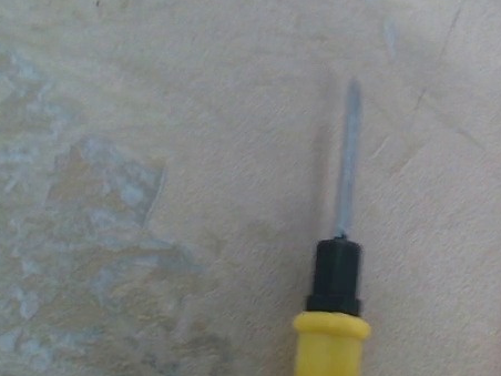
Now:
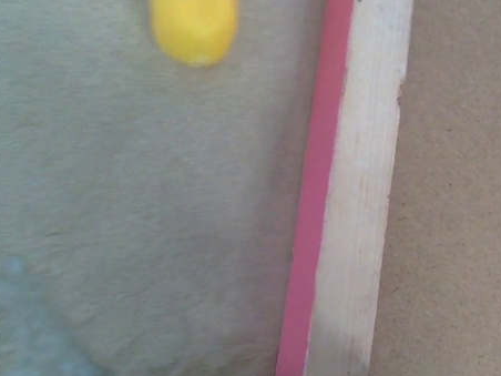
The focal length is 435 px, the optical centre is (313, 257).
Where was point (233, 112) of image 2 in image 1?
out of view
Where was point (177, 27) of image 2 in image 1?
out of view
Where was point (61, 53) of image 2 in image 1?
out of view
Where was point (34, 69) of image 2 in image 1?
out of view
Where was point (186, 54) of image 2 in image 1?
out of view
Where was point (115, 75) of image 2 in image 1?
out of view
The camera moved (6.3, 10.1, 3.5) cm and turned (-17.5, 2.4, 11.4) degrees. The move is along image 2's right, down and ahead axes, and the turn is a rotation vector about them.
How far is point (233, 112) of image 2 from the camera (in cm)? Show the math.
Same point in image 1: out of view, so can't triangulate
Depth by eye ≈ 9.8 cm
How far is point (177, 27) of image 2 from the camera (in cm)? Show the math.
Same point in image 1: out of view, so can't triangulate
Depth by eye ≈ 8.3 cm
